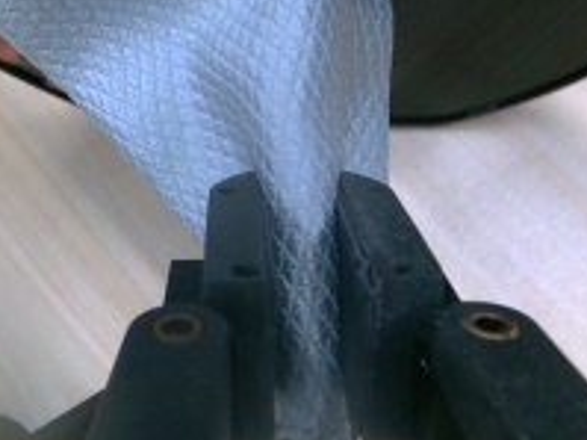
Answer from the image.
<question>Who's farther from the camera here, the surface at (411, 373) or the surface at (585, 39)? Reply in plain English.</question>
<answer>It's the surface at (585, 39).</answer>
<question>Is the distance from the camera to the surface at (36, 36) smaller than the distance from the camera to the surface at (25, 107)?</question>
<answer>Yes.</answer>
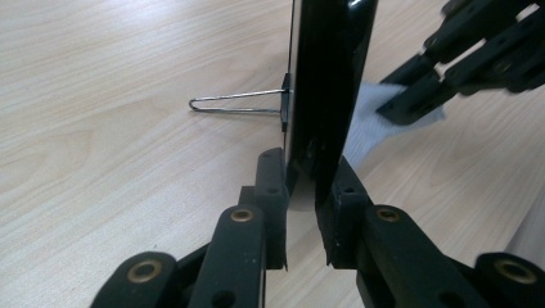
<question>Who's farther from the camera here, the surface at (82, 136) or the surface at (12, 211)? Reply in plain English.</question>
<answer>It's the surface at (82, 136).</answer>
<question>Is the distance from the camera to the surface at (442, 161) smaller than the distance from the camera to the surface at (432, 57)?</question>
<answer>No.</answer>
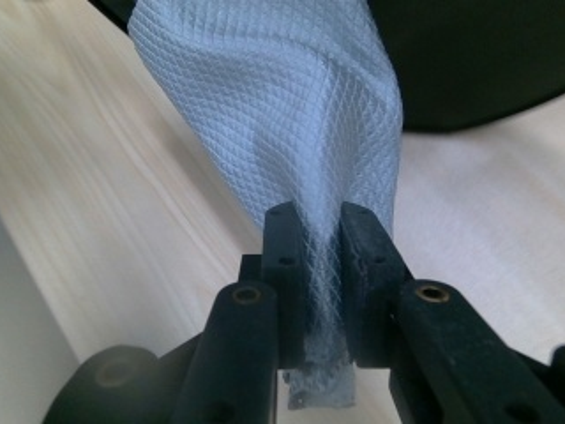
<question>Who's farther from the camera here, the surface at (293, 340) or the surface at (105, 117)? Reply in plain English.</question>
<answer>It's the surface at (105, 117).</answer>
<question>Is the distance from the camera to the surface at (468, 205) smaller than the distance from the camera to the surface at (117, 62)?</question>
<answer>Yes.</answer>
